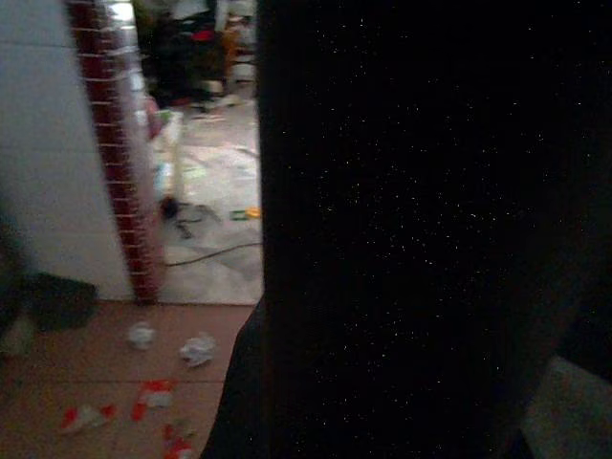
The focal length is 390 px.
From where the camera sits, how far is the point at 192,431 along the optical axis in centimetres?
83.2

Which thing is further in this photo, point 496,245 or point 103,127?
point 103,127

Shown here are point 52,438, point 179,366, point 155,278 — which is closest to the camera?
point 52,438

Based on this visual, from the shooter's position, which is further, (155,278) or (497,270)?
(155,278)

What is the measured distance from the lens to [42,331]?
1.027 meters

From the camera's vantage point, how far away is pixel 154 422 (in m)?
0.847

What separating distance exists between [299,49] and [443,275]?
0.145 ft

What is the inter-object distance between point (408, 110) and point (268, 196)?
0.027 m

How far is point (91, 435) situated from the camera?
2.696 feet

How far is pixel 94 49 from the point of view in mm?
766

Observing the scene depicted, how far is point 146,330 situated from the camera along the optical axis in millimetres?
1037

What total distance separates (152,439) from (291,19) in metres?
0.950

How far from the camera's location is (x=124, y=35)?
888mm

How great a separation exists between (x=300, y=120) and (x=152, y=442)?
3.075ft

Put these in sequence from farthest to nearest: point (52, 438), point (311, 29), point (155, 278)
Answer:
1. point (155, 278)
2. point (52, 438)
3. point (311, 29)

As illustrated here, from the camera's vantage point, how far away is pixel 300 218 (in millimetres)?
67

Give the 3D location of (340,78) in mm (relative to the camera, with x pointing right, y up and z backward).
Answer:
(6, 23, -62)

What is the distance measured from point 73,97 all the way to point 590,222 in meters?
0.956

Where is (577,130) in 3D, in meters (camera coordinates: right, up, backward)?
(0.042, 0.015, -0.060)

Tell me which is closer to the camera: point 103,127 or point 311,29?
point 311,29

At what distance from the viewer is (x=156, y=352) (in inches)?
39.11

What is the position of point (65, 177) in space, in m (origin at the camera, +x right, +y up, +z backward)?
(-0.561, 0.113, -0.912)

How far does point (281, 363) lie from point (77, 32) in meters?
0.888
